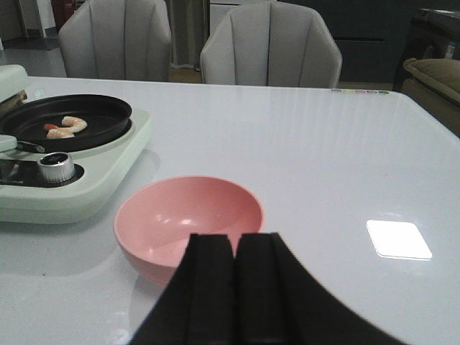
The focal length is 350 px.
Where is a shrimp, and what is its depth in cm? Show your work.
Location: (75, 125)
Opposite edges: (62, 124), (86, 124)
Apparent span = 86 − 62 = 24 px
Real span ≈ 3.2 cm
Depth = focal length × real span / apparent span = 350 × 3.2 / 24 = 46.7 cm
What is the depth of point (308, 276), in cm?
8.7
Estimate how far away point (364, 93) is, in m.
0.856
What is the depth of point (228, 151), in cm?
57.0
